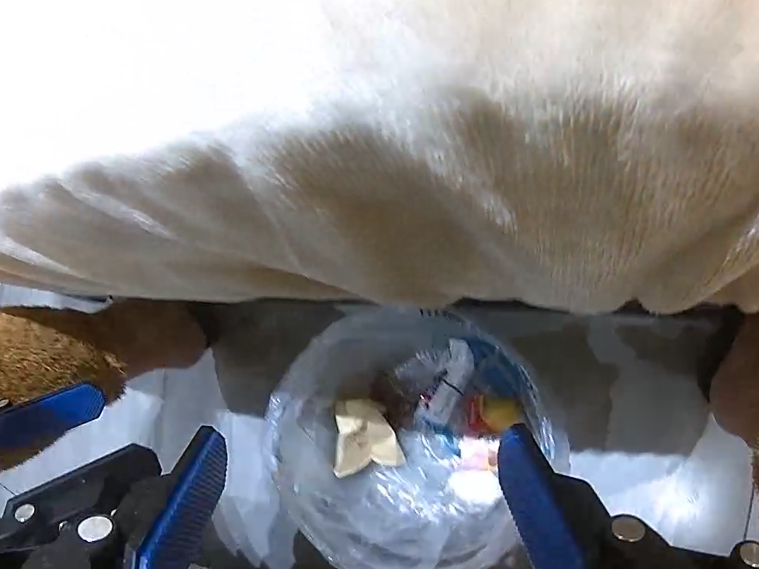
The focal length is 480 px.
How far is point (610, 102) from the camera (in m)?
0.07
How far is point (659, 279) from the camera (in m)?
0.14
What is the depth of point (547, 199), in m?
0.10
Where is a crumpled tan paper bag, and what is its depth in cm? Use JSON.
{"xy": [364, 436], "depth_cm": 48.4}
